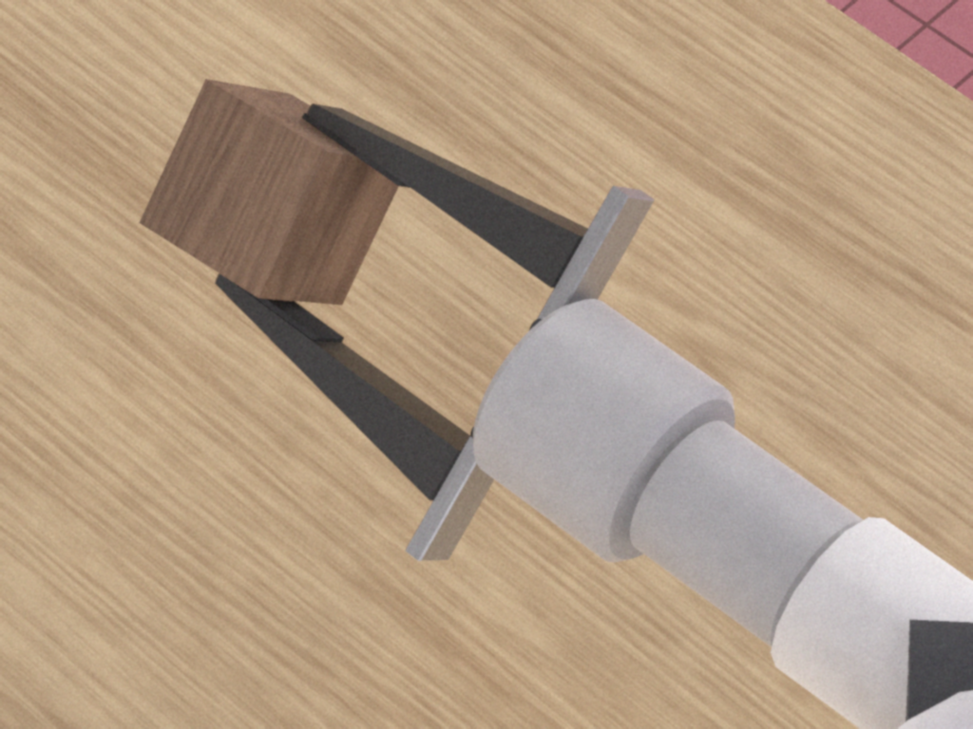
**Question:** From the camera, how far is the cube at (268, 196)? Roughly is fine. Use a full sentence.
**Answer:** The estimated depth of the cube at (268, 196) from the camera is 1.14 meters.

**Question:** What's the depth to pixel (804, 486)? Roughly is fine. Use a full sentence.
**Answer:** Along the camera's viewing axis, pixel (804, 486) is 1.08 meters out.

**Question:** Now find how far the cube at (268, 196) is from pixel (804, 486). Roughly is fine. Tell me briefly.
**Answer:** Straight-line distance, pixel (804, 486) to the cube at (268, 196): 0.18 meters.

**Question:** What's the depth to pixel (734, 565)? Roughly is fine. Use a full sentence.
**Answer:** Looking through the camera, pixel (734, 565) is about 1.07 meters away.

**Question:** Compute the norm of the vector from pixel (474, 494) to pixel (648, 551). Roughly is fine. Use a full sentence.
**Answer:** The segment joining pixel (474, 494) and pixel (648, 551) has a length of 0.06 meters.

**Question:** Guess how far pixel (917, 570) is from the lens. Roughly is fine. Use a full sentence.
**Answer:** Pixel (917, 570) sits 1.05 meters from the camera.

